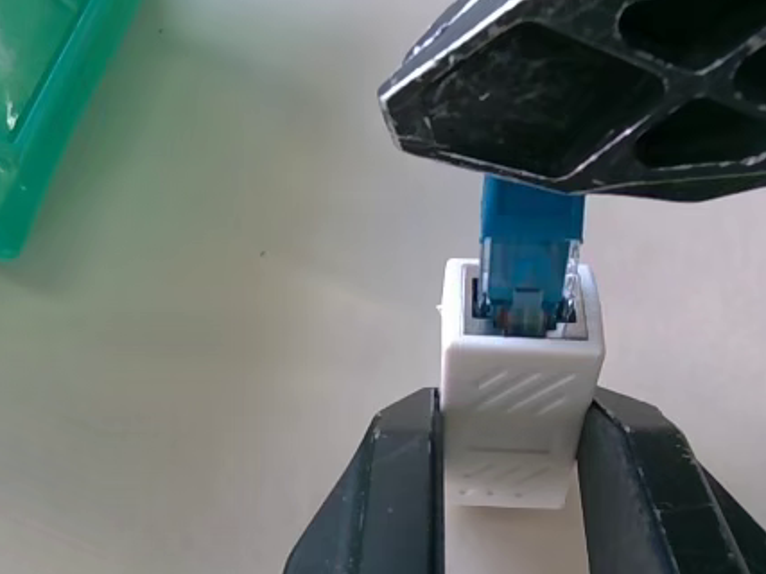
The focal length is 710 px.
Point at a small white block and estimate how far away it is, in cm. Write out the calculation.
Pixel: (515, 399)
Endpoints: (442, 383), (596, 386)
Span in pixels = √((596 − 442)² + (386 − 383)²) = 154 px
True span ≈ 1.9 cm
Depth = focal length × true span / span in pixels = 710 × 1.9 / 154 = 8.8 cm
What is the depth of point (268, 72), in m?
0.158
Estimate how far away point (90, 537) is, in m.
0.110
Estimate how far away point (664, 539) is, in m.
0.065
